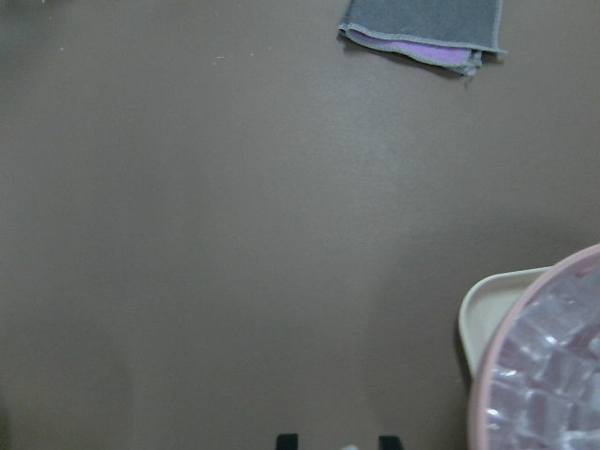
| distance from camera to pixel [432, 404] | 27.7 cm. |
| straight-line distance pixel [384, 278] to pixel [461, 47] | 20.9 cm. |
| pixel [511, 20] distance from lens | 38.0 cm. |
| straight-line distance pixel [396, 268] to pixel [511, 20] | 25.2 cm. |
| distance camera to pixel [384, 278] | 30.7 cm. |
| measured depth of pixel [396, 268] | 30.9 cm. |
